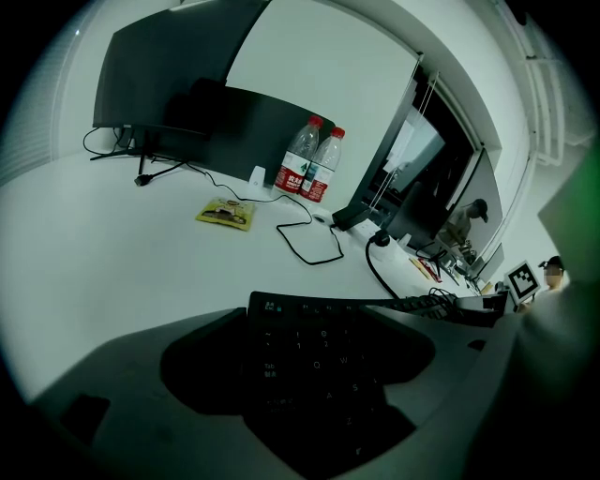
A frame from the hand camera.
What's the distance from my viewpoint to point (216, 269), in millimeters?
approximately 126 millimeters
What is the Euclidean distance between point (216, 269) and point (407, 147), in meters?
approximately 1.168 meters
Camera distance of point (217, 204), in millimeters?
approximately 215 millimeters
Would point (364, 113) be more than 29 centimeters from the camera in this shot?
yes
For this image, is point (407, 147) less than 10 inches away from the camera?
no
